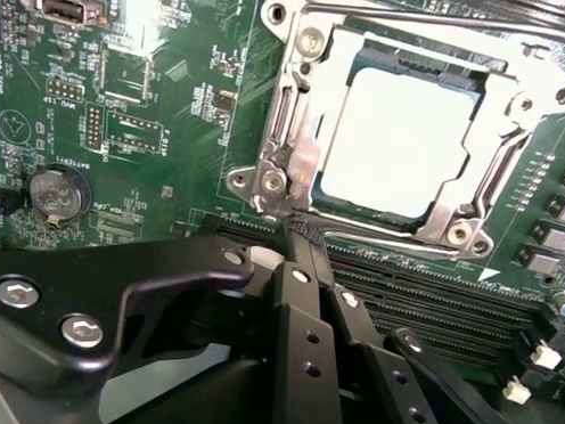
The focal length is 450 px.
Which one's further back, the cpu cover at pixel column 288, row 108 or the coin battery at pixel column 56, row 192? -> the coin battery
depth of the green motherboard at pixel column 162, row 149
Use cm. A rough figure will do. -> 16 centimeters
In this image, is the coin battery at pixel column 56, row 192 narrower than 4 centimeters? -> yes
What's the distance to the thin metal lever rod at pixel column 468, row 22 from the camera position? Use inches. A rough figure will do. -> 5 inches
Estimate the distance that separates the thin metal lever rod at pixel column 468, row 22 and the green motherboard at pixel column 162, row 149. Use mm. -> 107 millimeters
